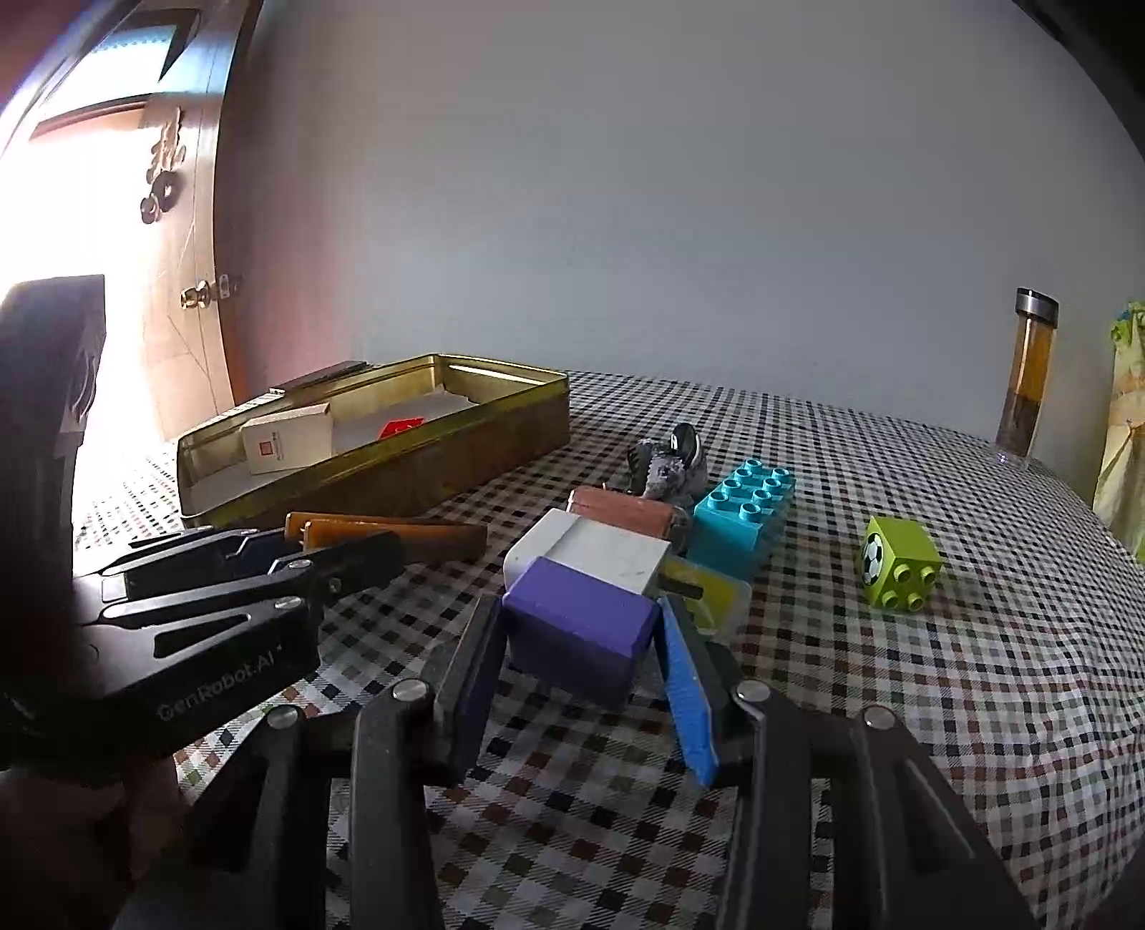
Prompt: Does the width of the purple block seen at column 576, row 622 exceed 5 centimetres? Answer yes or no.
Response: no

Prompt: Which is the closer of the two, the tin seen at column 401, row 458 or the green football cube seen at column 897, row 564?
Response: green football cube

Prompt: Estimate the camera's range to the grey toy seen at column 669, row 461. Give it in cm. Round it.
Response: 24

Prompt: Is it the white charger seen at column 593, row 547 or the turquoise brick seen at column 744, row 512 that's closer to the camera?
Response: white charger

